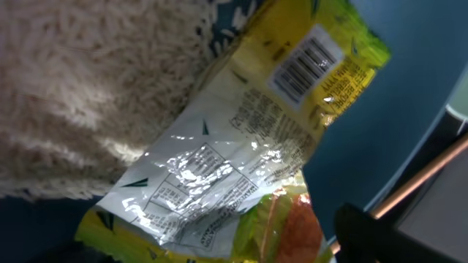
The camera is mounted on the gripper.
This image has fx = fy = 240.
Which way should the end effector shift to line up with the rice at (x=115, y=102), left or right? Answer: left
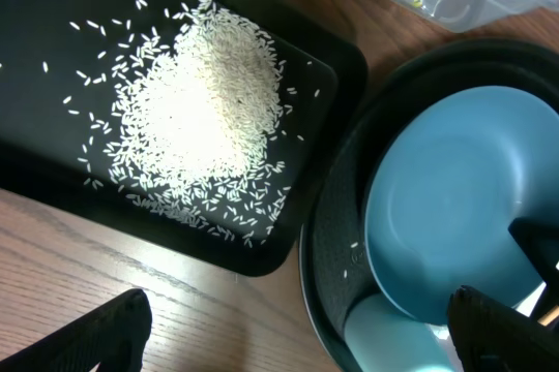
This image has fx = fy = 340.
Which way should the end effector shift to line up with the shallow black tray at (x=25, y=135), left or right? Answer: left
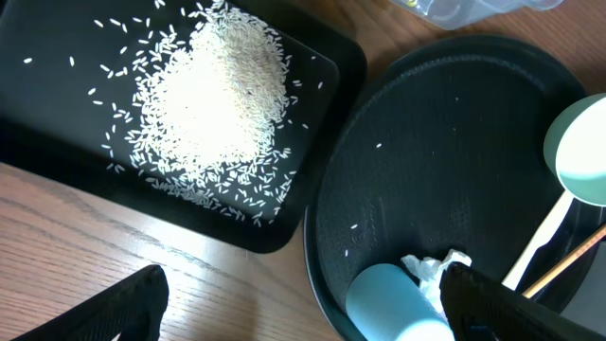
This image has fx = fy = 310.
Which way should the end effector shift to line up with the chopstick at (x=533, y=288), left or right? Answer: right
